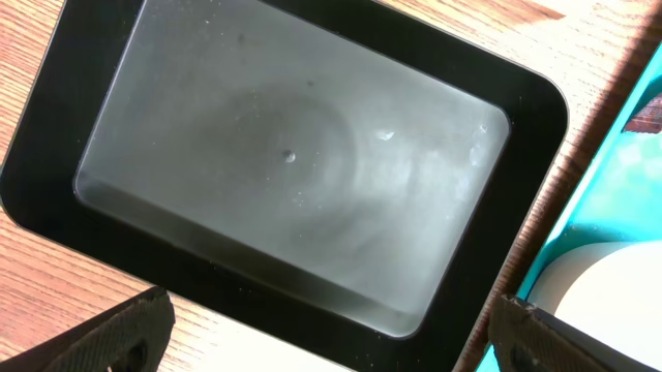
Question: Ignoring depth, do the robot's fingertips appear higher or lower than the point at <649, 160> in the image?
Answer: lower

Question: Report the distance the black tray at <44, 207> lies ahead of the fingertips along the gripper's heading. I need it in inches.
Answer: 4.1

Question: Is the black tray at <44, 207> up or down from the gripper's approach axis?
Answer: down

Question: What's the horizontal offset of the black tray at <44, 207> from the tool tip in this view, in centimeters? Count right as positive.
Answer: -17.3

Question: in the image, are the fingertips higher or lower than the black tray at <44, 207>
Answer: lower

